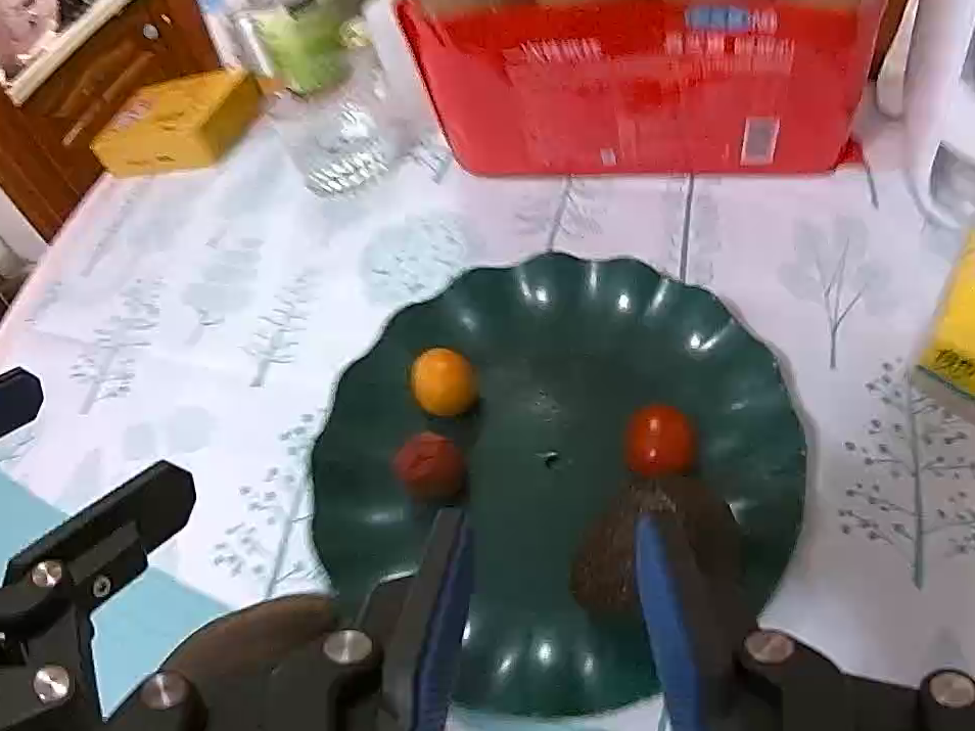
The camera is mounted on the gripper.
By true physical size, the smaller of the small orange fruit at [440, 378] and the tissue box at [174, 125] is the small orange fruit.
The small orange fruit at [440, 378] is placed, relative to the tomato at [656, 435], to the left in this shot.
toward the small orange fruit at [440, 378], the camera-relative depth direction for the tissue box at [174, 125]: closer
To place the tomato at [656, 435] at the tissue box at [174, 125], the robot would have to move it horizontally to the left in the image.
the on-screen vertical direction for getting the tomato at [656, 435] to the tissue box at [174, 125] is up
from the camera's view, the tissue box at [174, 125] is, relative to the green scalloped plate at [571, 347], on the left.
